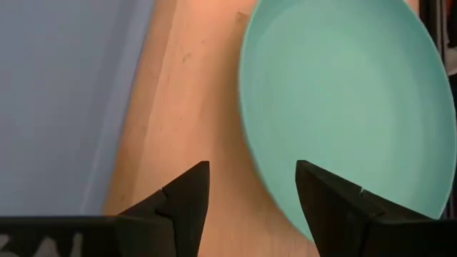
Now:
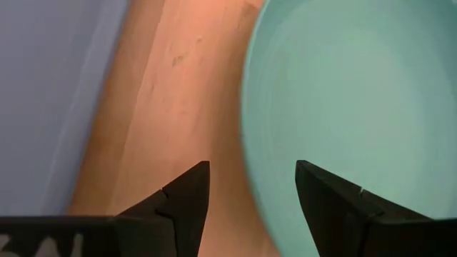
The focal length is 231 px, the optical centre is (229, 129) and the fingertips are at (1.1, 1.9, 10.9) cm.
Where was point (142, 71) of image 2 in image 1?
[159, 71]
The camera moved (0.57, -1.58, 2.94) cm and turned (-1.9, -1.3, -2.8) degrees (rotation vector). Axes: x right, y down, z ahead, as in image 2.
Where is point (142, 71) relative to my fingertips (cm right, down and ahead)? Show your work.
Match in image 1: (159, 71)
Lens distortion: small
Without the rotation = (159, 71) rotated by (1.9, 1.3, 2.8) degrees = (167, 60)
Parallax in x = 167 - 142 = 25 px
Pixels from centre = 167 - 229 = -62 px
Depth = (focal length * move right - pixels from centre * move ahead) / parallax = (231 * 0.57 - (-62) * 2.94) / 25 = (131.67 - (-182.28)) / 25 = 313.95 / 25 = 12.6 cm
Right of the camera = (x - centre x) * depth / focal length = (142 - 229) * 12.6 / 231 = -4.7 cm
Down from the camera = (y - centre y) * depth / focal length = (71 - 129) * 12.6 / 231 = -3.2 cm
Offset = (right, down, depth) - fingertips = (-4.7, -3.2, 12.6) - (1.1, 1.9, 10.9) = (-5.8, -5.1, 1.7) cm
Is that point where the fingertips would close? no
